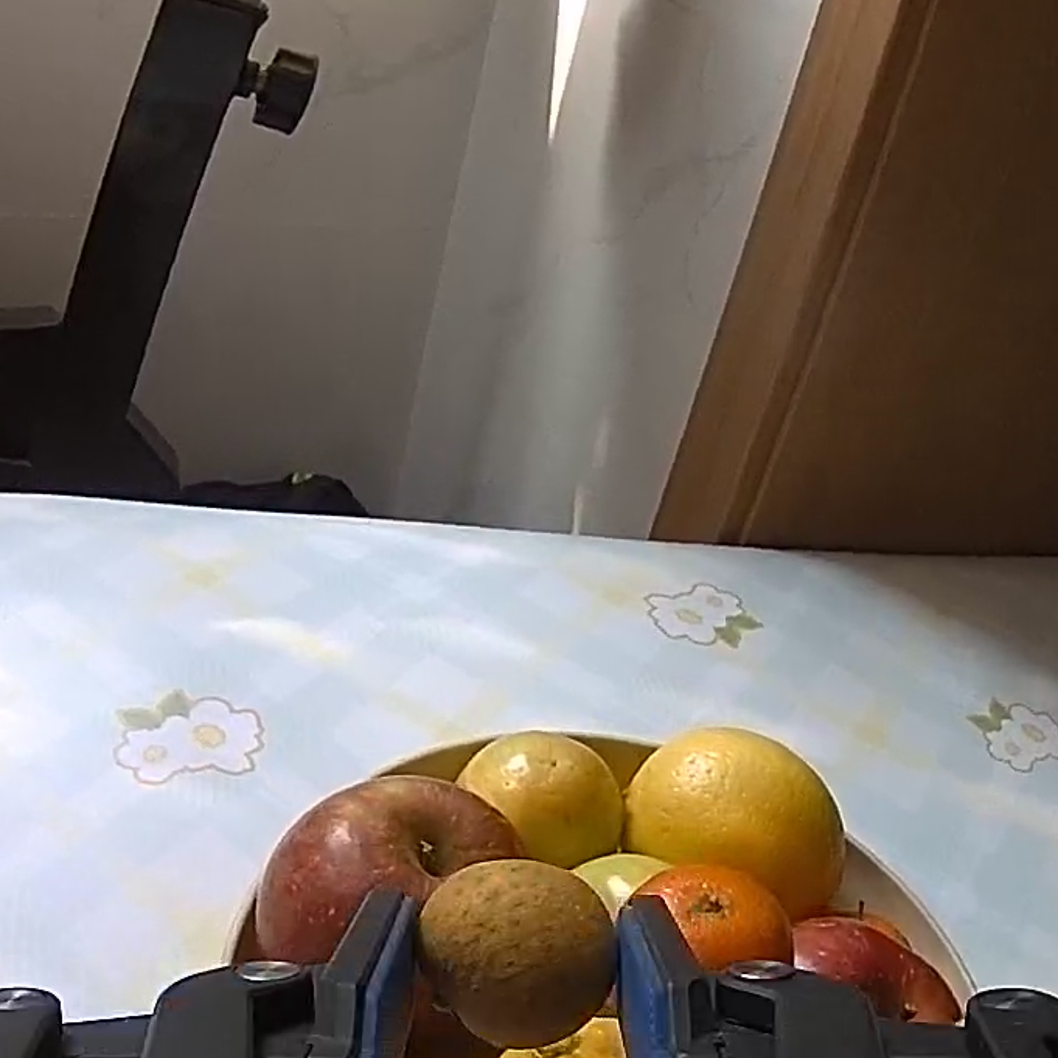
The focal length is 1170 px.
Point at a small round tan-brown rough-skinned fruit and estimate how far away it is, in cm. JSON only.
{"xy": [516, 942], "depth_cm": 14.3}
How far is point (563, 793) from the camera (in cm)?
28.7
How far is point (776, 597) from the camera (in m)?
0.46
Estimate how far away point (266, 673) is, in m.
0.36
